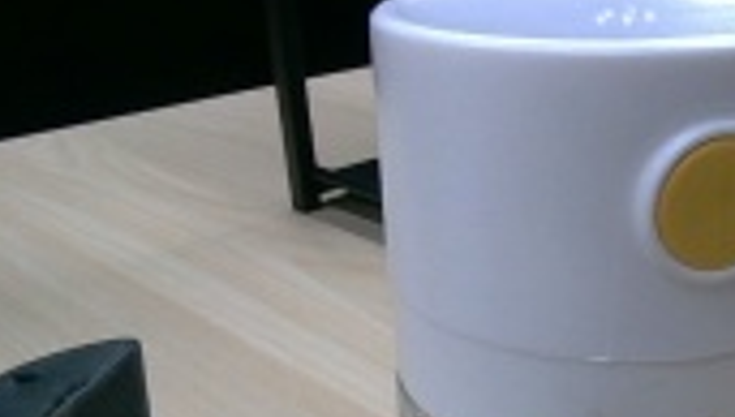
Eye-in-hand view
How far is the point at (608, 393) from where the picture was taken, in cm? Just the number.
10.4
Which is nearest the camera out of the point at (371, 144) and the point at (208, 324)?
point at (208, 324)
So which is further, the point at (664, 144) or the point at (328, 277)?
point at (328, 277)
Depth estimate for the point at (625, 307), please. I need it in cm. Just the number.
10.0
